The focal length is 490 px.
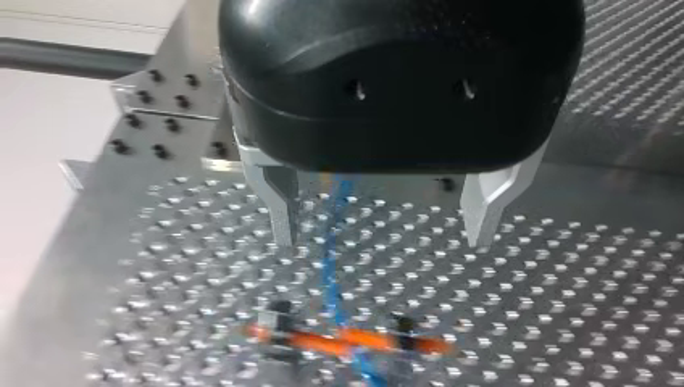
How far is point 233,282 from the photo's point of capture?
294 mm

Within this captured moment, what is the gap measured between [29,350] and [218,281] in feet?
0.33

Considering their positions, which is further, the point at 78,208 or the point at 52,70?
the point at 52,70

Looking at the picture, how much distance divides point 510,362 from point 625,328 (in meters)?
0.08

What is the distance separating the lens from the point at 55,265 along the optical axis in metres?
0.29

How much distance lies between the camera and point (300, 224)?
328 mm

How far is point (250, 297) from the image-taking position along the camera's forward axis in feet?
0.95

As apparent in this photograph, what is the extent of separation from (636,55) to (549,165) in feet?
0.77

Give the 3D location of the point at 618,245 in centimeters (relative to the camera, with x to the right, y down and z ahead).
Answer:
(18.9, 2.6, 34.3)

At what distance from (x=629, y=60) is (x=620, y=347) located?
35.4 centimetres

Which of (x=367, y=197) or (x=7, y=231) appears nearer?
(x=367, y=197)

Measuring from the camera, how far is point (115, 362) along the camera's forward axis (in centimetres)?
25.7

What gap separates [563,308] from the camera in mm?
304

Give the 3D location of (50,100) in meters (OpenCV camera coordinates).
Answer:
(-0.834, -0.304, 1.382)

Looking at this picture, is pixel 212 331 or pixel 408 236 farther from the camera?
pixel 408 236

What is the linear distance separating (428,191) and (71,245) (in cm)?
23.9

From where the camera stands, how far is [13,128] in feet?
4.26

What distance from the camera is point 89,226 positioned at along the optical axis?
312 millimetres

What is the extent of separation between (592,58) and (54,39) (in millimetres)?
1666

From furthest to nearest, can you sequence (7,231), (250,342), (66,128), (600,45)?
1. (66,128)
2. (7,231)
3. (600,45)
4. (250,342)

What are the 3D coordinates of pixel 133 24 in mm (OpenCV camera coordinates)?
(-719, -616, 1649)

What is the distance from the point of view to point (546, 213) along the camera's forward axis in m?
0.36

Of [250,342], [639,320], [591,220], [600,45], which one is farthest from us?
[600,45]
